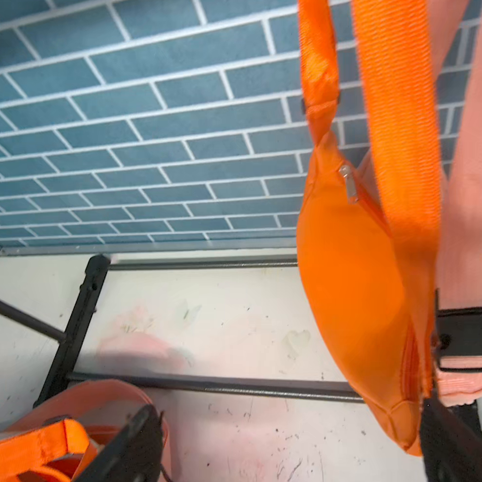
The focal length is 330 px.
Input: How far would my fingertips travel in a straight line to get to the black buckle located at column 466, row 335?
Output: 18.3 cm, roughly.
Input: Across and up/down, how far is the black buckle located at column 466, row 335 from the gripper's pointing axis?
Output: It's 12.5 cm to the right and 7.5 cm down.
